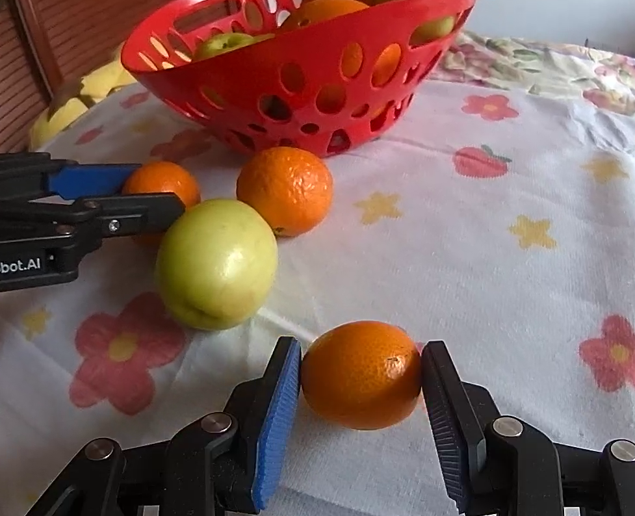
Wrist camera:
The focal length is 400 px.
How far is the small orange near (361, 374) from the surface at (453, 179)?
About 141 millimetres

What is the Euclidean distance between the surface at (400, 28) and the surface at (116, 40)?
About 963 millimetres

Compute the depth of the surface at (116, 40) in camera coordinates.
About 803 millimetres

Does the surface at (453, 179) appear closer to the camera than the small orange near (361, 374) in this picture? Answer yes or no.
No

From where this photo was taken, how far away is the surface at (400, 28)?
About 145 millimetres

Would the surface at (309, 255) be farther from the viewpoint than the surface at (431, 129)? Answer yes or no.
No

Depth to the surface at (364, 306), please.
About 162 millimetres

